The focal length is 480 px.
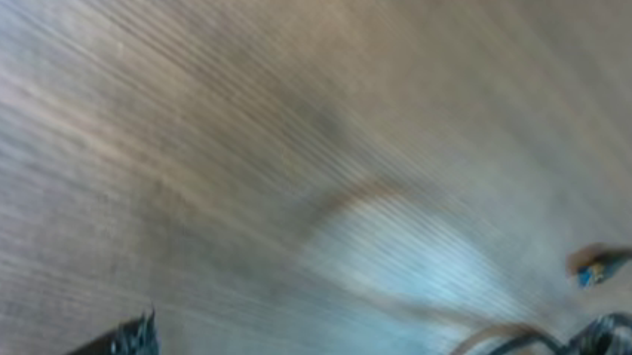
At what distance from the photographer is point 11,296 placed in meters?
0.142

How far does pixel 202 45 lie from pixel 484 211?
139 millimetres

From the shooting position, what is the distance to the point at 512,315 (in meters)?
0.240

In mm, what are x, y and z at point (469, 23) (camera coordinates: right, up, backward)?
(60, 61, -183)

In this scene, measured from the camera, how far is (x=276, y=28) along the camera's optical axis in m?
0.153

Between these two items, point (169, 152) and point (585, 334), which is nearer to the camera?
point (169, 152)

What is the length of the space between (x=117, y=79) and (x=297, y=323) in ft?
0.343

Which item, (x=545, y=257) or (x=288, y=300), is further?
(x=545, y=257)

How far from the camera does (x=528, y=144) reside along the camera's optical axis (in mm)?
214

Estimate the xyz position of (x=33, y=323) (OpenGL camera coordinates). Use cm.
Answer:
(-7.9, -4.1, -14.6)

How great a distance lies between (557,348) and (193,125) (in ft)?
0.792

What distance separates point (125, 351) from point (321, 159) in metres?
0.097

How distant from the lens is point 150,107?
144mm

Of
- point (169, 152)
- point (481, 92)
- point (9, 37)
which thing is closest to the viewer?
point (9, 37)

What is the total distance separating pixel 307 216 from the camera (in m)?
0.174

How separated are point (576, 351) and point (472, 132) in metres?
0.175

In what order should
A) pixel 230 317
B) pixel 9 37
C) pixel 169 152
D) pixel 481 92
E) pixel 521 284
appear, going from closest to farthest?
pixel 9 37 → pixel 169 152 → pixel 230 317 → pixel 481 92 → pixel 521 284

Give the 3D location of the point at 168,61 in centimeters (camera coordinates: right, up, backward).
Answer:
(-4.1, 3.3, -14.3)

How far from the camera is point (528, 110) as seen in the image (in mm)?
208

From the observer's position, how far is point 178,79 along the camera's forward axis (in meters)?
0.145

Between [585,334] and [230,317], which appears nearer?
[230,317]

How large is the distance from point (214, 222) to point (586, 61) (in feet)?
0.611

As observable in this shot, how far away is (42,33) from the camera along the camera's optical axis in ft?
0.425
